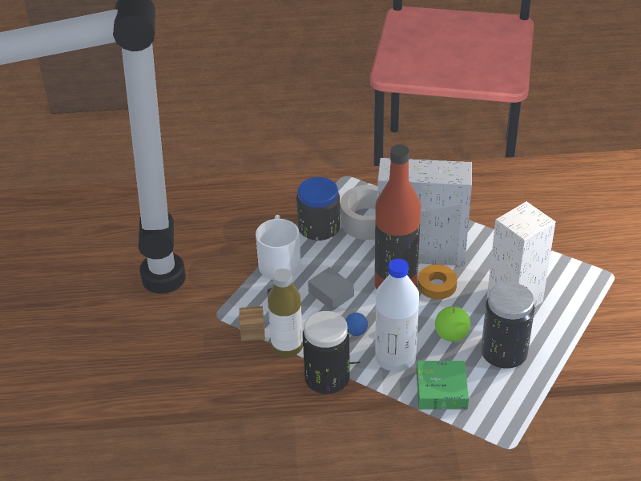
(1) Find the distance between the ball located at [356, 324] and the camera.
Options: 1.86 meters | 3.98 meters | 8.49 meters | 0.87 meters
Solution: 1.86 meters
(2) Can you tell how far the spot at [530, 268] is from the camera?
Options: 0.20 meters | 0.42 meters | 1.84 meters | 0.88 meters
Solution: 1.84 meters
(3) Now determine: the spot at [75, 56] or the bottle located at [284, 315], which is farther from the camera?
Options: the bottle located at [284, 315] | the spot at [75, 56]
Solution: the spot at [75, 56]
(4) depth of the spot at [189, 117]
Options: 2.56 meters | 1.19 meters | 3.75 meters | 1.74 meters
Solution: 3.75 meters
